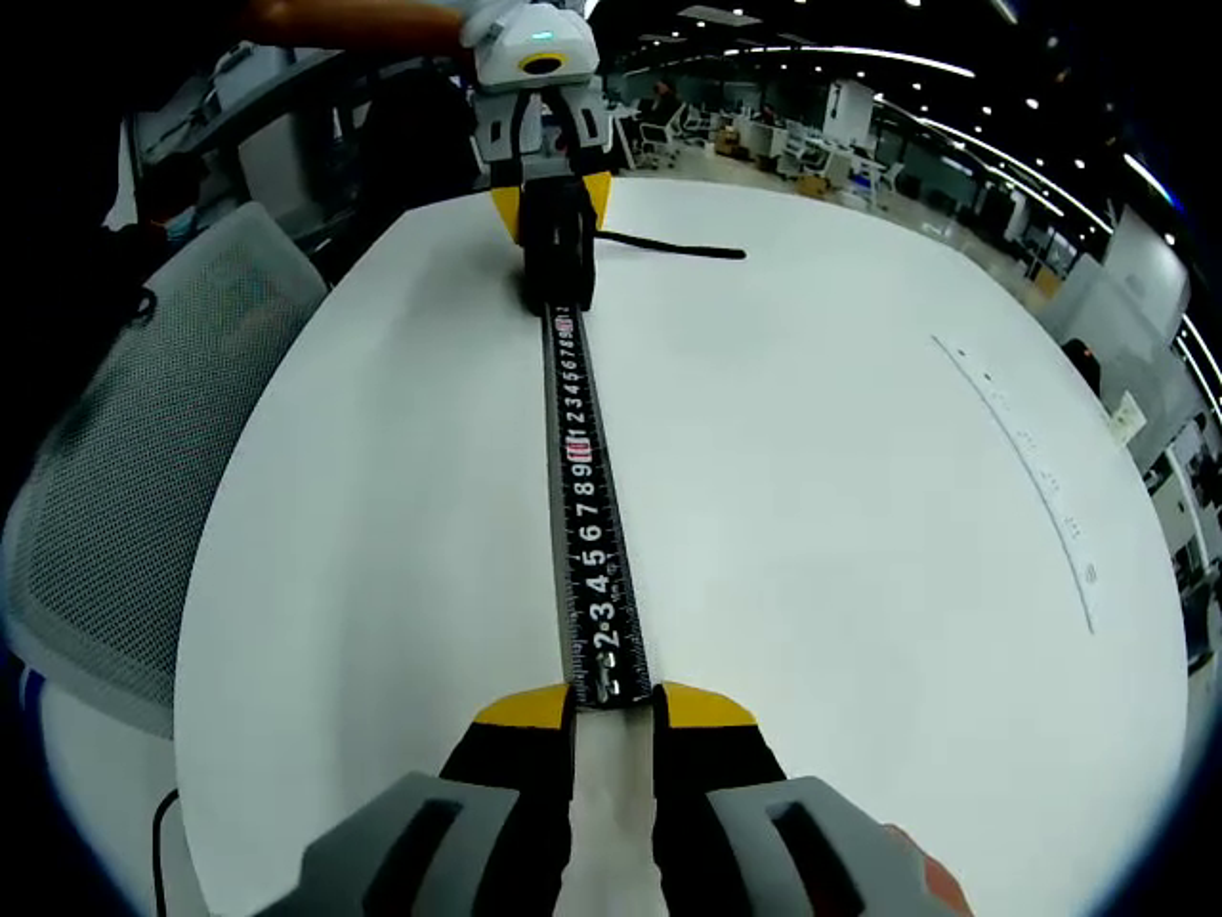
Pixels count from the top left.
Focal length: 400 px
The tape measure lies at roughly 12 cm from the camera.
